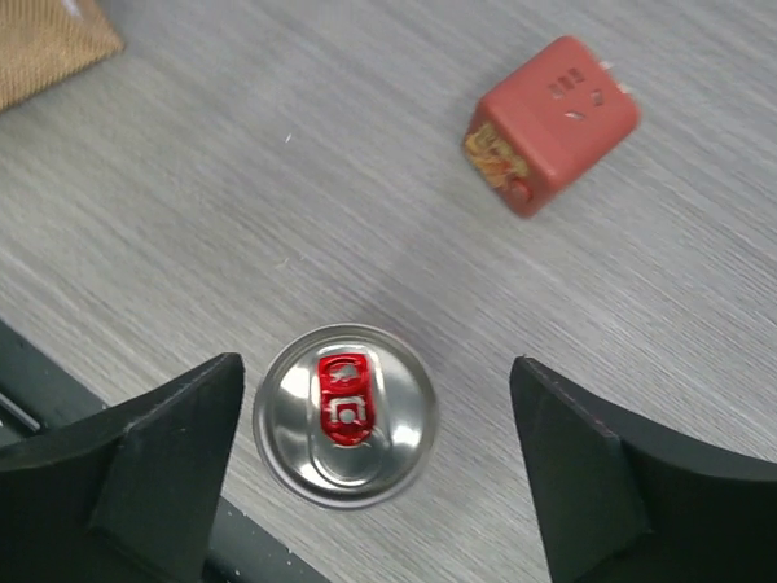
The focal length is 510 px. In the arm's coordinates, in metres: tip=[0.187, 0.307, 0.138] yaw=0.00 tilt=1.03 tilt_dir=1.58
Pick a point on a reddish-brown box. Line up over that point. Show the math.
Reddish-brown box: at (557, 123)
Going straight down, the gripper lands at: (381, 380)
Error right in the picture ≈ 0.079 m
Error up in the picture ≈ 0.113 m
Picture right, in the arm's axes = (cos(yaw), sin(yaw)) = (cos(0.00), sin(0.00)) = (1.000, 0.000)
Picture up, in the arm's axes = (-sin(yaw), cos(yaw)) = (0.000, 1.000)
Move = error right × picture right + error up × picture up = 0.079 × (1.000, 0.000) + 0.113 × (0.000, 1.000) = (0.079, 0.113) m
Target = tip + move = (0.187, 0.307) + (0.079, 0.113) = (0.266, 0.420) m
Distance to move = √(0.079² + 0.113²) = 0.138 m
Lined up to begin with (within 0.02 m)? 0.138 ≥ 0.02, so no
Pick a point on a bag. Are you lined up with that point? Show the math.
Bag: at (26, 45)
Going straight down, the gripper lands at: (381, 380)
Error right in the picture ≈ -0.186 m
Error up in the picture ≈ 0.171 m
Picture right, in the arm's axes = (cos(yaw), sin(yaw)) = (cos(0.00), sin(0.00)) = (1.000, 0.000)
Picture up, in the arm's axes = (-sin(yaw), cos(yaw)) = (0.000, 1.000)
Move = error right × picture right + error up × picture up = -0.186 × (1.000, 0.000) + 0.171 × (0.000, 1.000) = (-0.186, 0.171) m
Target = tip + move = (0.187, 0.307) + (-0.186, 0.171) = (0.001, 0.478) m
Distance to move = √((-0.186)² + 0.171²) = 0.253 m
Lined up (within 0.02 m)? 0.253 ≥ 0.02, so no
